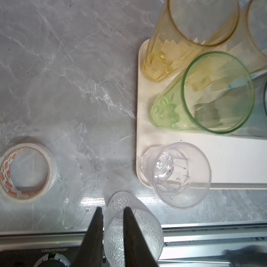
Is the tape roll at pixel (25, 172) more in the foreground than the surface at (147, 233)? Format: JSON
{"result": false}
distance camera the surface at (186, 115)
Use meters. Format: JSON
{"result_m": 0.163}
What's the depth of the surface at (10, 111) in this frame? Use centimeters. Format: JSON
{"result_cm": 24.6}
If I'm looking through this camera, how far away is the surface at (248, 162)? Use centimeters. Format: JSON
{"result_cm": 34.4}
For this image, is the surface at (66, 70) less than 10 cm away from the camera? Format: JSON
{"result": false}
